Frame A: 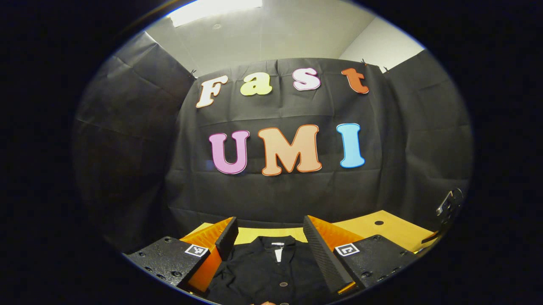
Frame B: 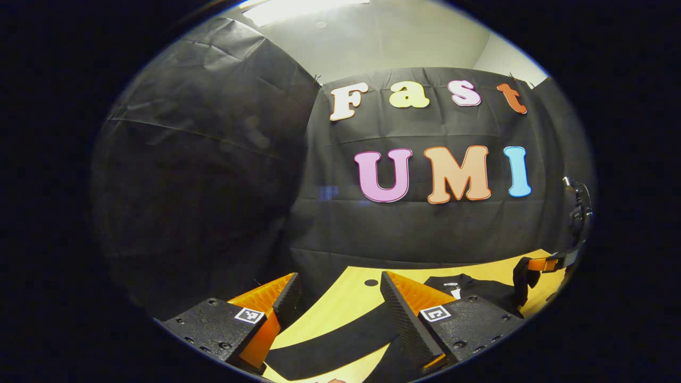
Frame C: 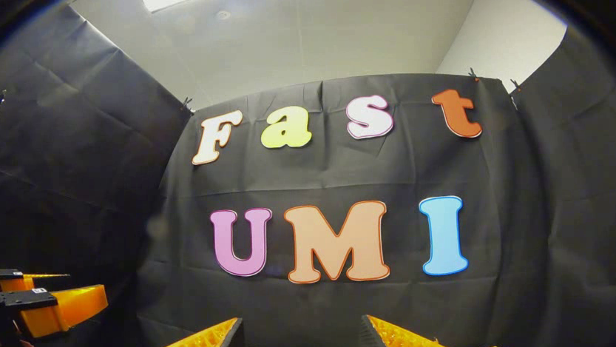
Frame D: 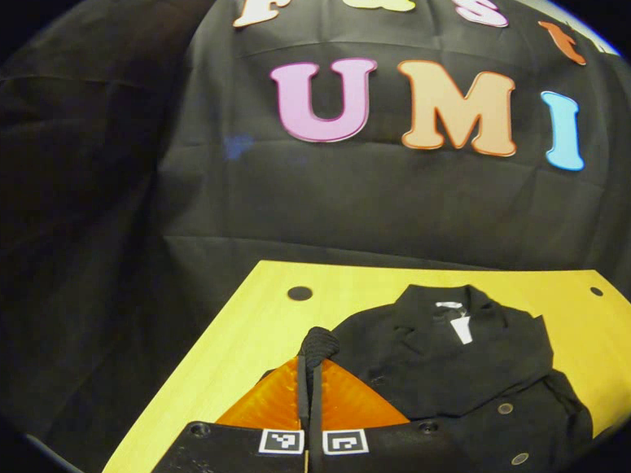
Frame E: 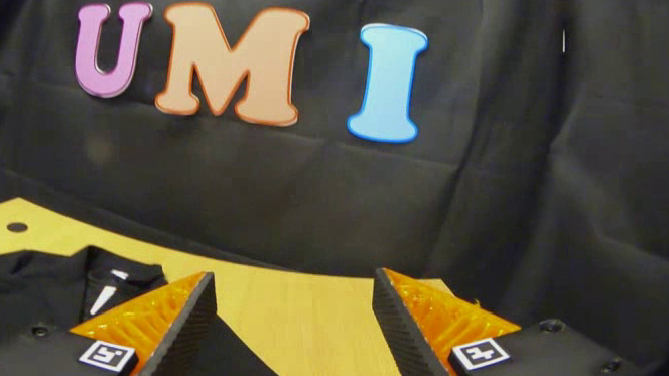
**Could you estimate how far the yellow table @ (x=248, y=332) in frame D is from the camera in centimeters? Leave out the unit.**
38.4

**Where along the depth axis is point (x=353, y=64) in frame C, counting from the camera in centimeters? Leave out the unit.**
209.0

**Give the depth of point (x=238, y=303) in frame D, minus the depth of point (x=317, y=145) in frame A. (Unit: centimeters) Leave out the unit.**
-23.6

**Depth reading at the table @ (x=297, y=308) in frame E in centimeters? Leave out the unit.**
56.2

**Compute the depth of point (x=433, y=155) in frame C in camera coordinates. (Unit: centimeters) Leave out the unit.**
84.3

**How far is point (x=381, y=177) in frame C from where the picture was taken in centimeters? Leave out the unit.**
86.4

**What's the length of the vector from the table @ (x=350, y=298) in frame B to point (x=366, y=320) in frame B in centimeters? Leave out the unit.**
13.3

